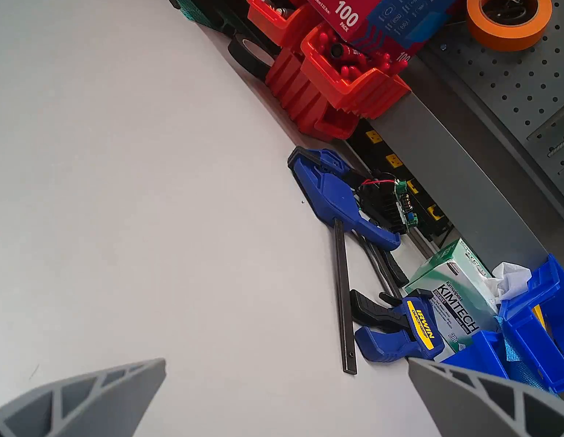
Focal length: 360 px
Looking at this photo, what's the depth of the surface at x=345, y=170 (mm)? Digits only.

510

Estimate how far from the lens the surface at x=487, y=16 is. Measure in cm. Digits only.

47.8

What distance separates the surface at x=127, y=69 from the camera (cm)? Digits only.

37.8

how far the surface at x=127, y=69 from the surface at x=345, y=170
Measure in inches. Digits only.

11.8

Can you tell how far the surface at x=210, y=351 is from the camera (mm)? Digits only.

211

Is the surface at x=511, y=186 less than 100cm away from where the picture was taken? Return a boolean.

True

